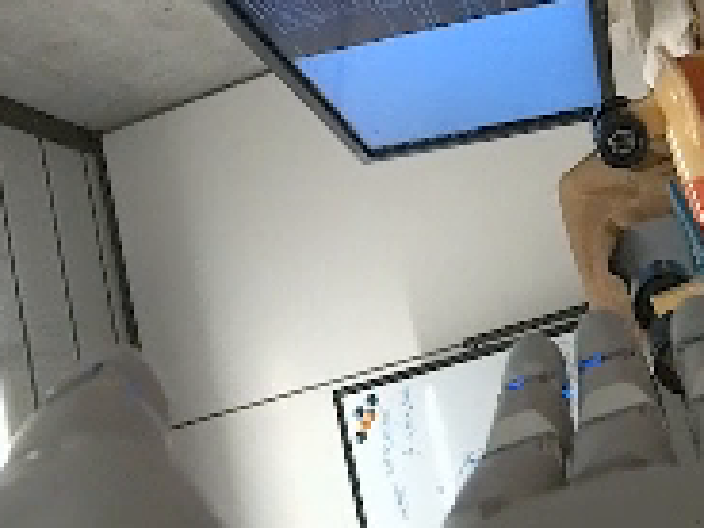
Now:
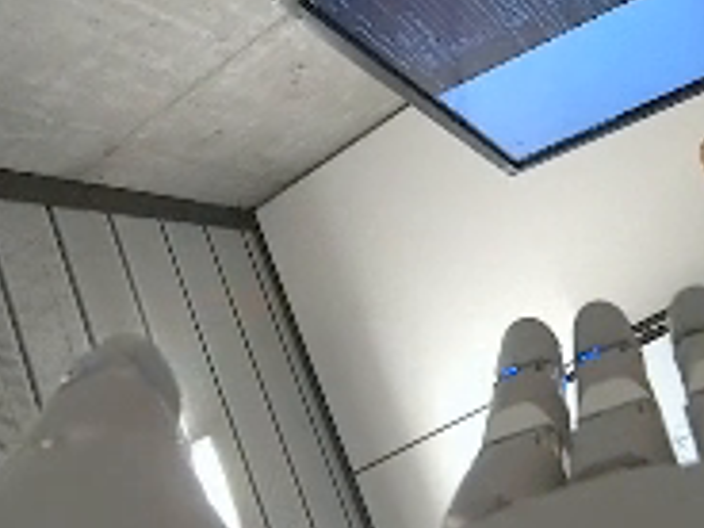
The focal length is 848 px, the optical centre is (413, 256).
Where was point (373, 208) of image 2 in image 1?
[227, 164]
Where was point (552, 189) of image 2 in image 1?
[403, 188]
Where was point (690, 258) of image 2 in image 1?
[527, 288]
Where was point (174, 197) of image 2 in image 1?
[10, 99]
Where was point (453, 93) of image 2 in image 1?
[311, 61]
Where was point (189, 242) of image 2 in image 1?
[19, 153]
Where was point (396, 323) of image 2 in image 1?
[230, 286]
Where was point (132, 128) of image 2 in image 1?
out of view
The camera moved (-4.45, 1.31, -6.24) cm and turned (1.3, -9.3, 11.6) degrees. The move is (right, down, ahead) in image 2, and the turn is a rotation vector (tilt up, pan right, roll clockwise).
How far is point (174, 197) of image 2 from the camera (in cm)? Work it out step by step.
Match in image 1: (10, 99)
Lens distortion: small, but non-square pixels can throw off triangulation
Estimated depth ≈ 245.6 cm
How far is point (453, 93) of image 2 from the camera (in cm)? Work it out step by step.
Match in image 1: (311, 61)
Lens distortion: small, but non-square pixels can throw off triangulation
Estimated depth ≈ 100.8 cm
